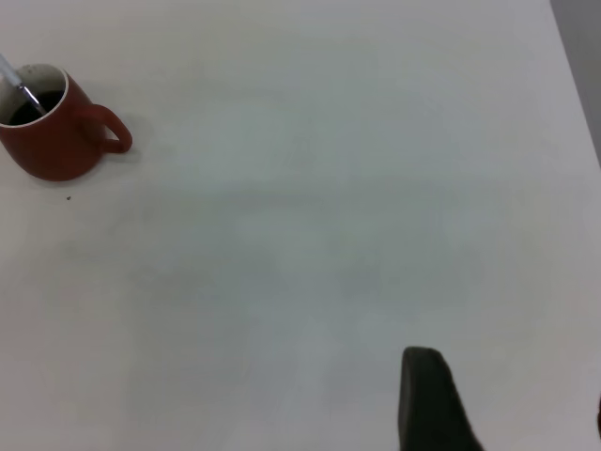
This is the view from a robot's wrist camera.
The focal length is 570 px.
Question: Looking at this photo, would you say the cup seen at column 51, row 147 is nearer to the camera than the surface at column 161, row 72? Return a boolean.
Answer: True

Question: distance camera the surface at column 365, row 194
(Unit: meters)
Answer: Approximately 0.553 meters.

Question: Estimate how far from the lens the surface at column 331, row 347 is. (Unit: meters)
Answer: Approximately 0.483 meters.

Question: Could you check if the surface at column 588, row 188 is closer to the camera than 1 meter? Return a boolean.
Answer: True

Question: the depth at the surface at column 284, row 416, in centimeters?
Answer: Approximately 45.8 centimeters.

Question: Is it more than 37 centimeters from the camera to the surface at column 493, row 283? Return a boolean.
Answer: True

